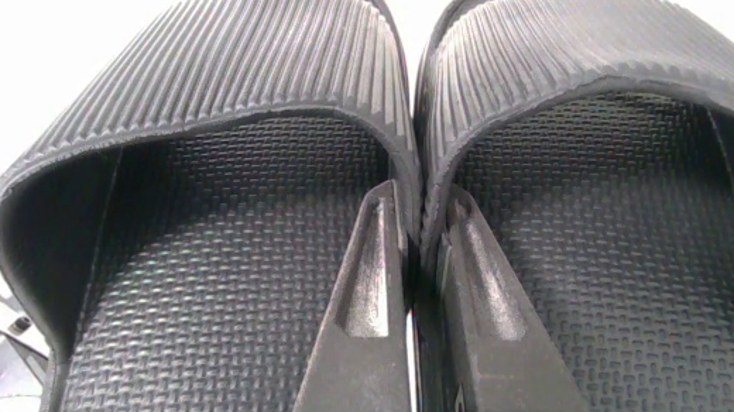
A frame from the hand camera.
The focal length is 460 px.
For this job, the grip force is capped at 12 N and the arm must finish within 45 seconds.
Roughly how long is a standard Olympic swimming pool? 50 metres
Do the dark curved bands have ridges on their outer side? Yes, they're ridged
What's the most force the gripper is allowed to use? The grip force is capped at 12 N.
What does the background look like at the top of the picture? Plain, bright white
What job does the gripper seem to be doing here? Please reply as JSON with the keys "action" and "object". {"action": "gripping", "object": "pair of black slippers"}
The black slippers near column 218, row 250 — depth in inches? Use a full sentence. Measured from the camera, the black slippers near column 218, row 250 is 4.9 inches away.
